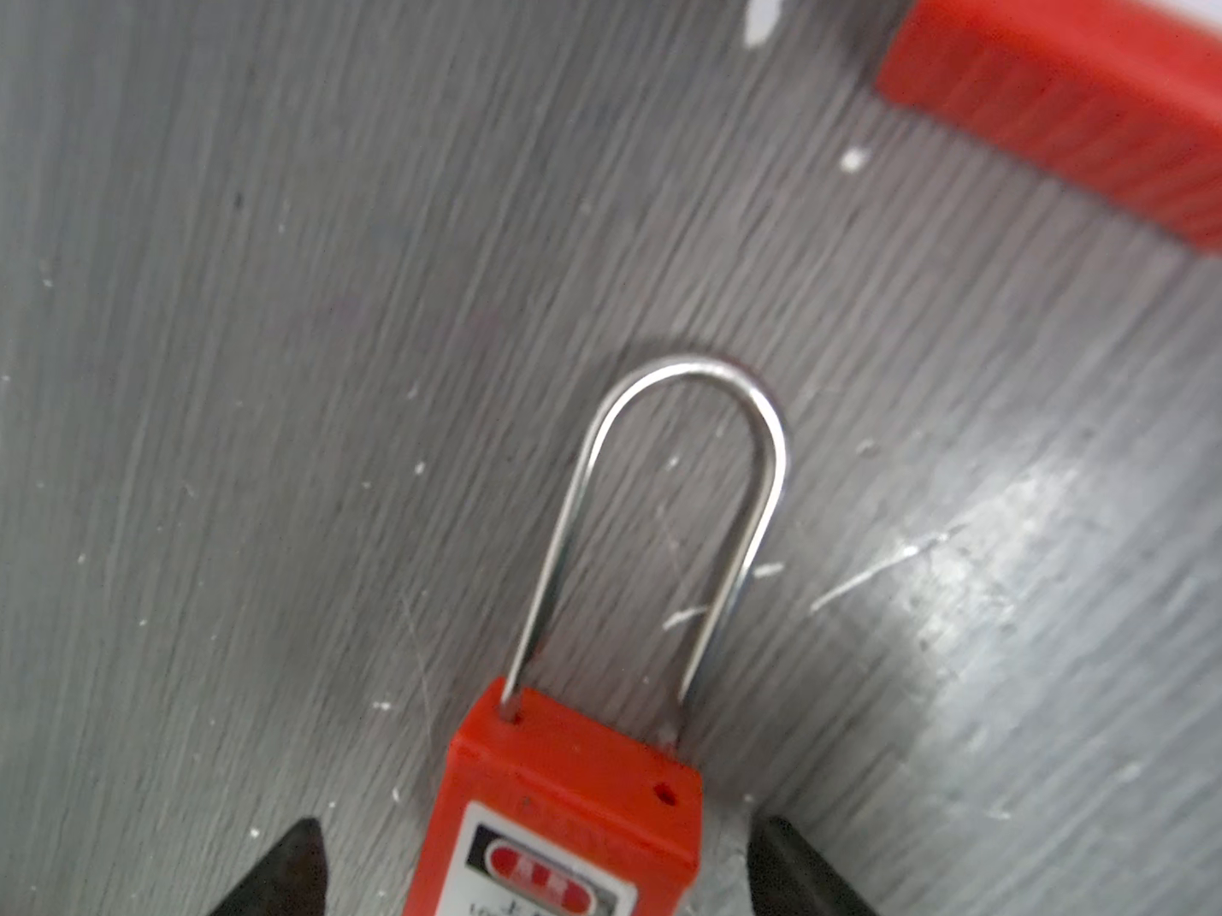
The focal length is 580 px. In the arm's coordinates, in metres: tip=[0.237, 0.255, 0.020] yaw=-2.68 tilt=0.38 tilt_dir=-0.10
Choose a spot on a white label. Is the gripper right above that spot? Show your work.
White label: at (532, 913)
Where the gripper would land: (536, 847)
Error right in the image ≈ 0.001 m
Error up in the image ≈ -0.004 m
Image right, in the arm's axes = (cos(yaw), sin(yaw)) = (cos(-2.68), sin(-2.68)) = (-0.895, -0.445)
Image up, in the arm's axes = (-sin(yaw), cos(yaw)) = (0.445, -0.895)
Move = error right * image right + error up * image up = 0.001 * (-0.895, -0.445) + (-0.004) * (0.445, -0.895) = (-0.003, 0.003) m
Goal = tip + move = (0.237, 0.255) + (-0.003, 0.003) = (0.234, 0.258) m
Length of the move = sqrt((-0.003)^2 + 0.003^2) = 0.004 m
Lined up (within 0.02 m)? 0.004 < 0.02, so yes
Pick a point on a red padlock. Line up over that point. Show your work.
Red padlock: at (560, 853)
Where the gripper would land: (536, 847)
Error right in the image ≈ 0.005 m
Error up in the image ≈ 0.006 m
Image right, in the arm's axes = (cos(yaw), sin(yaw)) = (cos(-2.68), sin(-2.68)) = (-0.895, -0.445)
Image up, in the arm's axes = (-sin(yaw), cos(yaw)) = (0.445, -0.895)
Move = error right * image right + error up * image up = 0.005 * (-0.895, -0.445) + 0.006 * (0.445, -0.895) = (-0.002, -0.008) m
Goal = tip + move = (0.237, 0.255) + (-0.002, -0.008) = (0.235, 0.247) m
Length of the move = sqrt((-0.002)^2 + (-0.008)^2) = 0.008 m
Lined up before moving (within 0.02 m)? 0.008 < 0.02, so yes
